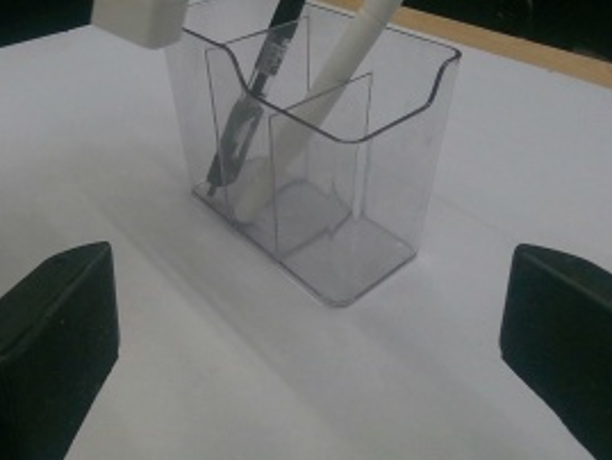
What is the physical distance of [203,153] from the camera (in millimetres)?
252

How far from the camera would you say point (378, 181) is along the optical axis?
0.626 ft

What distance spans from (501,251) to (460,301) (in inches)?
1.71

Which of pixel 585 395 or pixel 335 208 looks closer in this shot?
pixel 585 395

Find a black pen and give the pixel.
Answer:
(258,89)

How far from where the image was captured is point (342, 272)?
0.211m

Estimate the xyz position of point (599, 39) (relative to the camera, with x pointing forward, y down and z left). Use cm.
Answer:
(197.8, -71.3, -109.3)

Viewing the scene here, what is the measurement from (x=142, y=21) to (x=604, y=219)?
253 millimetres

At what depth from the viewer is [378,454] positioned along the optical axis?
0.572 feet

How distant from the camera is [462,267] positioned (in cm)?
24.6

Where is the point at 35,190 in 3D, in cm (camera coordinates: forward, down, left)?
(29.1, -2.5, 16.8)

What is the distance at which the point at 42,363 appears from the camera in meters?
0.063

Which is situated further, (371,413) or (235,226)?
(235,226)

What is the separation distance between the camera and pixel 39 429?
2.50 inches

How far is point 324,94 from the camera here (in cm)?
20.9

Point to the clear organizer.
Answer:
(319, 135)

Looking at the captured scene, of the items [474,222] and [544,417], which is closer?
[544,417]

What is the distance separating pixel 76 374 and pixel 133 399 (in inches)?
4.91

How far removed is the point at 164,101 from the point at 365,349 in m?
0.267
